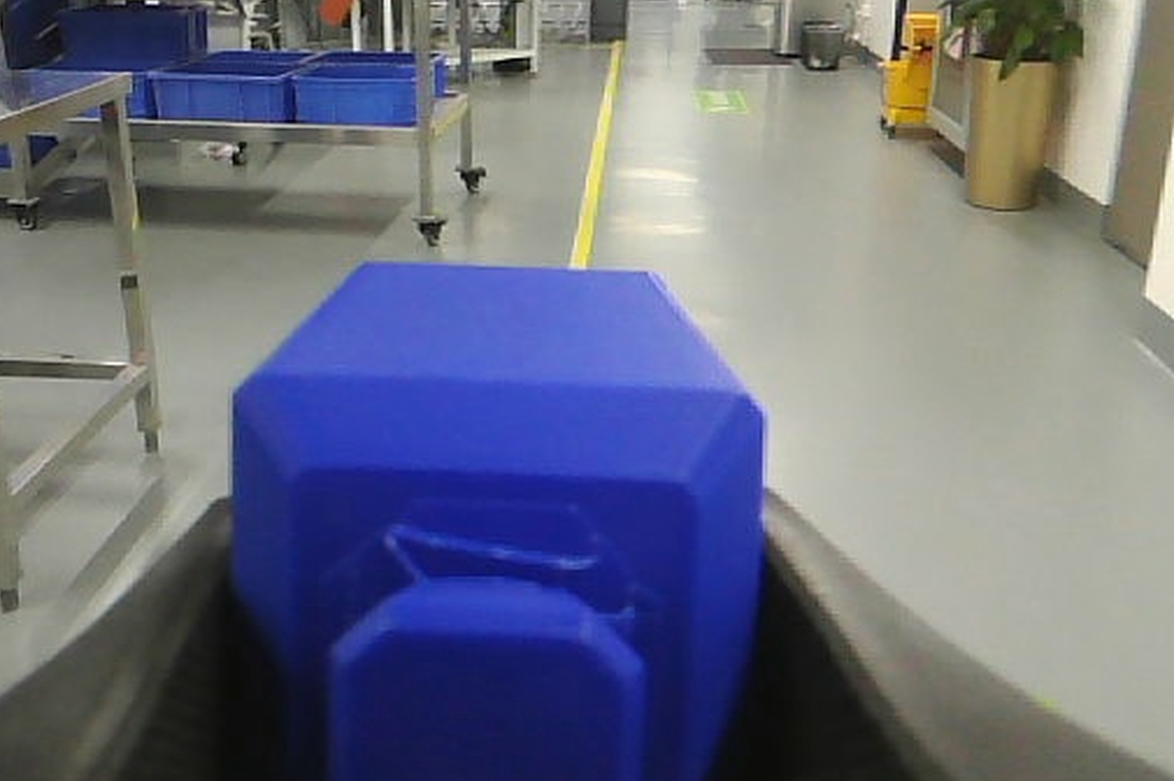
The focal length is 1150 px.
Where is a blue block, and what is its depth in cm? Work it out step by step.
Pixel: (463, 421)
Opposite edges: (234, 569), (759, 579)
Size in the image = √((759 − 234)² + (579 − 569)²) = 525 px
Real size ≈ 4.5 cm
Distance = focal length × real size ÷ size in the image = 1150 × 4.5 ÷ 525 = 9.9 cm
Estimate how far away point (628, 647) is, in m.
0.09
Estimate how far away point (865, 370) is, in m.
2.80
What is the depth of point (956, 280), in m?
3.45
